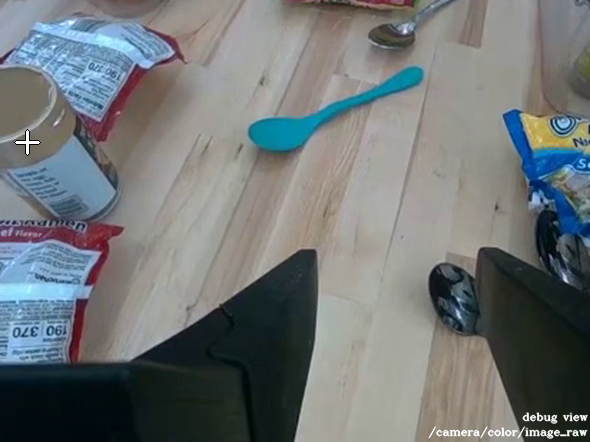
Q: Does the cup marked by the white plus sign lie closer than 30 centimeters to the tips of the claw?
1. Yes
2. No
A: 1. Yes
